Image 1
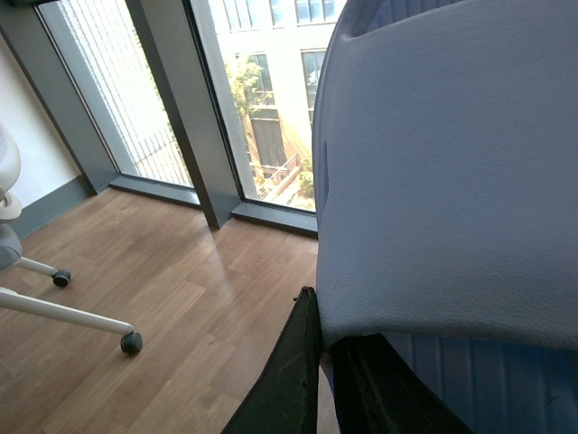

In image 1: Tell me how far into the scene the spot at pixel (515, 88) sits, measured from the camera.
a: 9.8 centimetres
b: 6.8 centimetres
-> b
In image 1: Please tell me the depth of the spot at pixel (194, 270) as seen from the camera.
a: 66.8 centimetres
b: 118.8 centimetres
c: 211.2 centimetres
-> b
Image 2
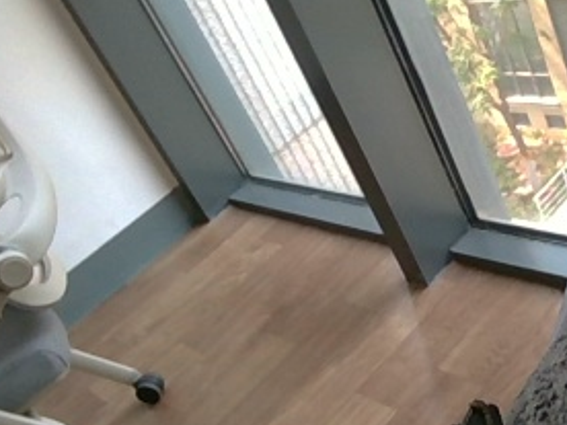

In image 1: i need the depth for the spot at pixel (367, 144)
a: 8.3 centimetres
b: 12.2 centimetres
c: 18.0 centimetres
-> a
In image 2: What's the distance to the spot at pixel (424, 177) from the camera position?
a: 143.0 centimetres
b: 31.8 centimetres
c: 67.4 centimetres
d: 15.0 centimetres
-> a
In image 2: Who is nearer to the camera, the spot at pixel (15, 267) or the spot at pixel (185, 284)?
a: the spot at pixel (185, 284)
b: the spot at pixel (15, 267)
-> b
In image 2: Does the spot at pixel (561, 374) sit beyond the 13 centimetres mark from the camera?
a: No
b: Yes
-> a
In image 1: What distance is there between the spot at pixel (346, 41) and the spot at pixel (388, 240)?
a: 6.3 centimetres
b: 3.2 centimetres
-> a
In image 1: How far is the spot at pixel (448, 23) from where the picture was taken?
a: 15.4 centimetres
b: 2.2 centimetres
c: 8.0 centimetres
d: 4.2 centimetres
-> c
